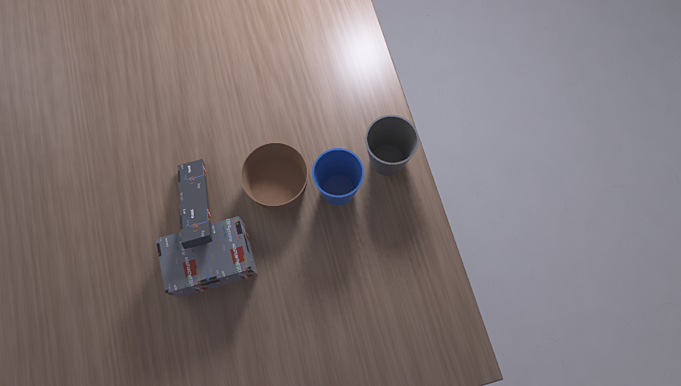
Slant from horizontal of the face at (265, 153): 83°
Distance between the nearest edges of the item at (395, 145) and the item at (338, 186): 1.7 cm
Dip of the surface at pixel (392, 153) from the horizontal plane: 0°
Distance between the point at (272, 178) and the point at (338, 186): 10.8 cm
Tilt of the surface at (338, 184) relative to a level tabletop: 0°
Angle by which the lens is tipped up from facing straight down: 17°
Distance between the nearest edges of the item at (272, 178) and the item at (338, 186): 1.3 cm
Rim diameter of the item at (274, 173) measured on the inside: 10.0 cm
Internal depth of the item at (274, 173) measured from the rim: 4.6 cm
